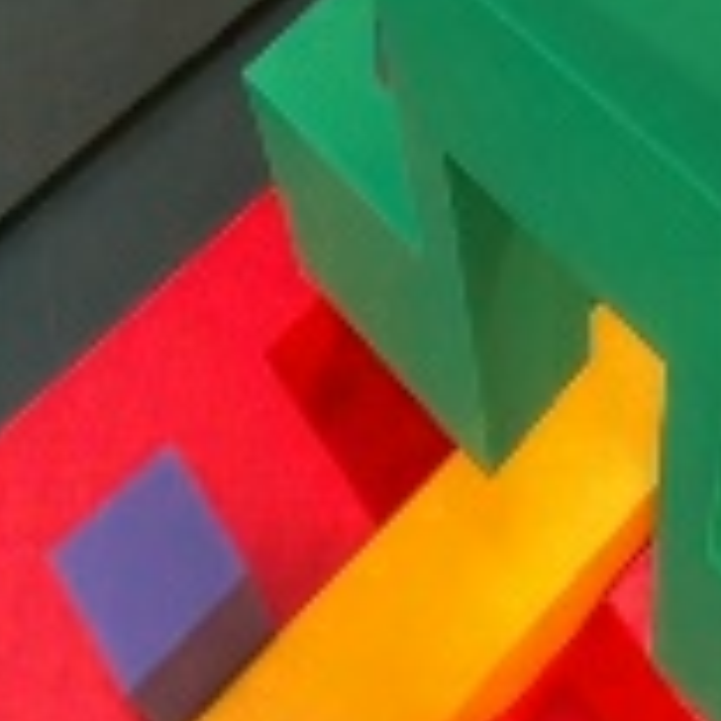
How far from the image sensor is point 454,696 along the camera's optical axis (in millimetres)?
239

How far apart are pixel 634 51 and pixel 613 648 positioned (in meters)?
0.180

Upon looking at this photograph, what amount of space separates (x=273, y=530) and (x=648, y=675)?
0.330ft

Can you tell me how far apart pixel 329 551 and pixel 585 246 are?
0.157m

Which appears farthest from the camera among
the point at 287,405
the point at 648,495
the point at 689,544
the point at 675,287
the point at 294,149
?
the point at 287,405

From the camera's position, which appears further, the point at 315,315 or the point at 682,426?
the point at 315,315

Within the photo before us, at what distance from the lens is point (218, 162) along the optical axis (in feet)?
1.327

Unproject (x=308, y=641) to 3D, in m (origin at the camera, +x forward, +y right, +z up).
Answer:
(0.248, -0.011, -0.048)

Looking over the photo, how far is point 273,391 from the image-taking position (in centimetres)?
30.4

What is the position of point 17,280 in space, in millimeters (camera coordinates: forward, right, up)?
(395, -115, 20)

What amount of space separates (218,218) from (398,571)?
171 millimetres

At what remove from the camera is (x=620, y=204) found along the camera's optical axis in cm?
12.7

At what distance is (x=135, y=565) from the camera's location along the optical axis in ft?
0.753

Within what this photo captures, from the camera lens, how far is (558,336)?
215 mm

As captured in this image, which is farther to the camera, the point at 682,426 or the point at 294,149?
the point at 294,149

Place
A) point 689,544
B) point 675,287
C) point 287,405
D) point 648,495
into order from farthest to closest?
point 287,405, point 648,495, point 689,544, point 675,287

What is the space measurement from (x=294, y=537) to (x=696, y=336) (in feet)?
0.569

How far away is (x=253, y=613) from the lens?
0.784 ft

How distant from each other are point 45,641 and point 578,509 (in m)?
0.136

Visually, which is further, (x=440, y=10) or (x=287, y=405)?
(x=287, y=405)

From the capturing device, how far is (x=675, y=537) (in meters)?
0.161

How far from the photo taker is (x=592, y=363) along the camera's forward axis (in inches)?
10.44

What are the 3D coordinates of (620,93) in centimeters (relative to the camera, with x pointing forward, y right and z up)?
(12.1, 2.9, 2.3)
